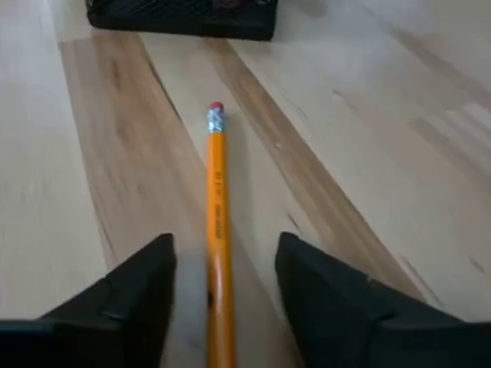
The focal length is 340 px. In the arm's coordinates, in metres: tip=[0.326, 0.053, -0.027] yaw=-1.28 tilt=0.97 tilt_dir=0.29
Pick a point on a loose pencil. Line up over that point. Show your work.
Loose pencil: pixel (218, 212)
Spot straight below the gripper: (231, 253)
Gap right in the picture ≈ -0.005 m
Gap up in the picture ≈ 0.006 m
Picture right, in the arm's axes = (cos(yaw), sin(yaw)) = (cos(-1.28), sin(-1.28)) = (0.287, -0.958)
Picture up, in the arm's axes = (-sin(yaw), cos(yaw)) = (0.958, 0.287)
Move = gap right × picture right + gap up × picture up = -0.005 × (0.287, -0.958) + 0.006 × (0.958, 0.287) = (0.004, 0.007) m
New position = tip + move = (0.326, 0.053) + (0.004, 0.007) = (0.330, 0.060) m
Length of the move = √(0.004² + 0.007²) = 0.008 m
Lined up before the move (within 0.02 m)? 0.008 < 0.02, so yes
